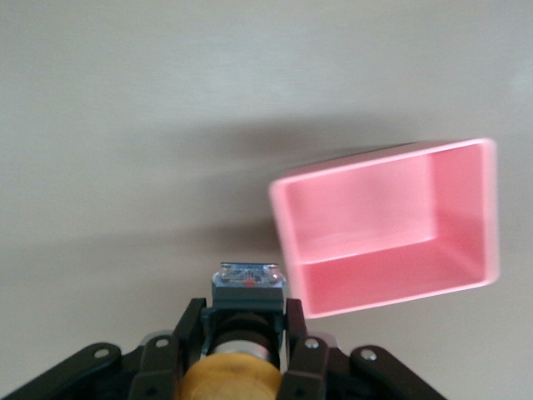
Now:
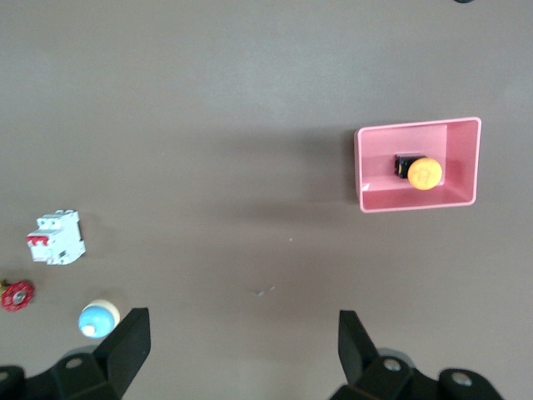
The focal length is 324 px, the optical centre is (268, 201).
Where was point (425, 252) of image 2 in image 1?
[420, 340]
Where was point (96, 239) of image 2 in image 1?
out of view
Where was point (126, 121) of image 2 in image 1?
out of view
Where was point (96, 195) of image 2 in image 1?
out of view
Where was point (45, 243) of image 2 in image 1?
out of view
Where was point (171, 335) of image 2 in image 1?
out of view
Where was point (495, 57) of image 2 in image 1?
[489, 33]
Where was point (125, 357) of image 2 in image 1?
on the gripper
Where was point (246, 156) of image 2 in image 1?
[116, 236]
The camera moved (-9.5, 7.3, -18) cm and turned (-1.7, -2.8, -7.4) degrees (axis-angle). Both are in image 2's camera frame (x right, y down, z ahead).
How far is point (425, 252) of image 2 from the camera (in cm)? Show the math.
Match in image 1: (420, 340)
Lens distortion: small
Corrected for the turn = (420, 340) rotated by (1.7, 2.8, 7.4) degrees = (419, 351)
Shift in y = 351 - 252 = 99 px
Pixels from centre = 351 - 201 = 150 px
Depth = (focal length · move down - pixels from centre · move ahead) / shift = (324 · 7.3 - 150 · (-18)) / 99 = (2365.2 - (-2700)) / 99 = 5065.2 / 99 = 51.2 cm
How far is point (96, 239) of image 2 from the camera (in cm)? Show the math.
Match in image 1: out of view, so can't triangulate
Depth by eye ≈ 53.9 cm
